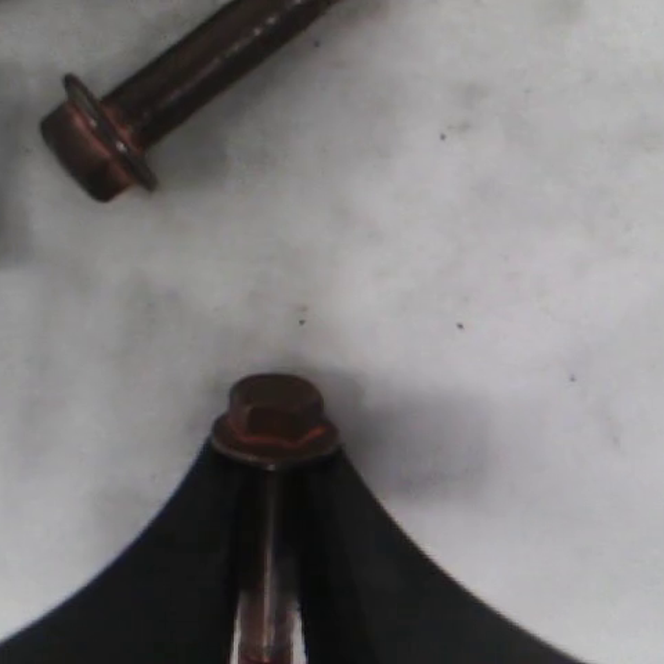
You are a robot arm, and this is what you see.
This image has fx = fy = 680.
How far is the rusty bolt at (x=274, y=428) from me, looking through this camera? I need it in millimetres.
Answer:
It's 105 mm away.
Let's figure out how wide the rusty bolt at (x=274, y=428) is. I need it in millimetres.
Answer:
I'd estimate 18 mm.
